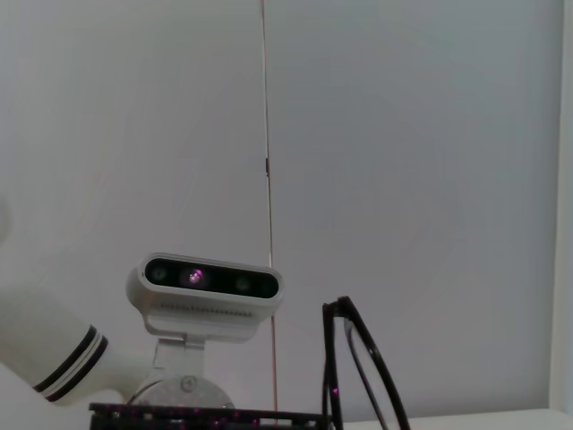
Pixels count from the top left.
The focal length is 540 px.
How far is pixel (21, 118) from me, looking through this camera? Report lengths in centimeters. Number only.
69.9

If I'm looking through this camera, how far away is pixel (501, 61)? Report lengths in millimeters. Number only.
738

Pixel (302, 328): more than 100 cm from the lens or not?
nope

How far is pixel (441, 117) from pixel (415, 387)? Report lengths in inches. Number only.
15.1

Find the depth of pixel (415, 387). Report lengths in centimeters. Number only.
78.5

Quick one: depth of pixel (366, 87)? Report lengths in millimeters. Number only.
729

